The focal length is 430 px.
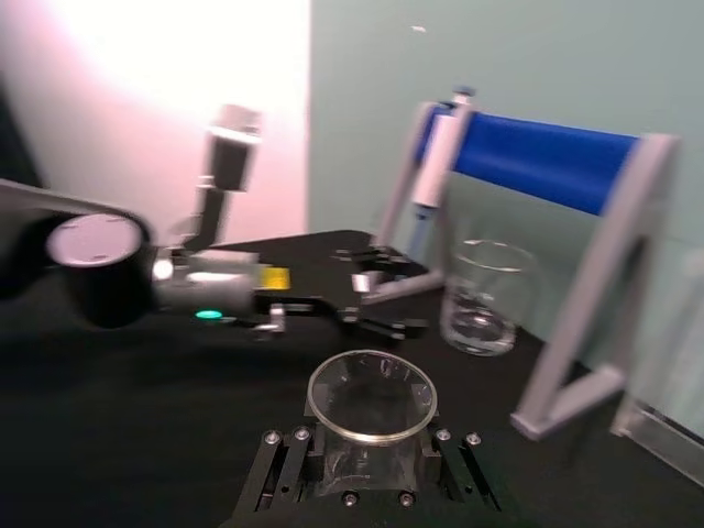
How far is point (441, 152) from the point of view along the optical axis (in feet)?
1.62

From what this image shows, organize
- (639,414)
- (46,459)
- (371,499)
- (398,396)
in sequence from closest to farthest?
(371,499), (398,396), (46,459), (639,414)

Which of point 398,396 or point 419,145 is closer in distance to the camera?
point 398,396

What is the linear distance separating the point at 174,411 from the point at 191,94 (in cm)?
75.7

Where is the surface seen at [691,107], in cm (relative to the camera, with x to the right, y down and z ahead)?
(30.8, -14.1, 38.6)

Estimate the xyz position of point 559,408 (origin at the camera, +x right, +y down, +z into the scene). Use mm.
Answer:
(206, 142, 421)

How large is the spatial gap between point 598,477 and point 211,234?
1.232 feet

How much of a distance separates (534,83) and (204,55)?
69.8 centimetres

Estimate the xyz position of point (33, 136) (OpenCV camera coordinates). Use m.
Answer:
(-0.621, -0.251, 0.844)

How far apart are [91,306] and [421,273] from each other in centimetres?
51.1

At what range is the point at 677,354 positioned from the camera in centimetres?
42.3

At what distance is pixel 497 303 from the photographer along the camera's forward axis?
495 millimetres

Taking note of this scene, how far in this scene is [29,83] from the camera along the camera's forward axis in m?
0.80

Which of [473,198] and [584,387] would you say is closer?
[584,387]

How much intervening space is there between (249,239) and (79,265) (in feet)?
2.78

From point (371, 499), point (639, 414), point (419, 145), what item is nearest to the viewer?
point (371, 499)

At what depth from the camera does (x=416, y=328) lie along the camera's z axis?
0.37 metres

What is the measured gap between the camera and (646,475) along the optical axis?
36.9 cm

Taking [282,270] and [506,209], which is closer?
[282,270]

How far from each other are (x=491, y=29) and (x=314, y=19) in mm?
535

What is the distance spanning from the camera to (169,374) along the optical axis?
449mm

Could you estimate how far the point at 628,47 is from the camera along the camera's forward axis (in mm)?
423

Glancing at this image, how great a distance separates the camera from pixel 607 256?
353 mm
